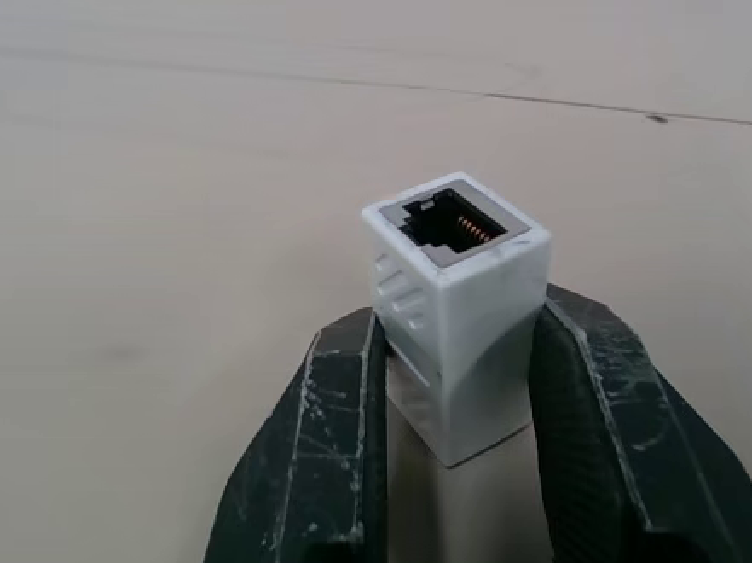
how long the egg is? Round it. This photo doesn't show any egg.
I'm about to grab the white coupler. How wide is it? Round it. About 0.02 m
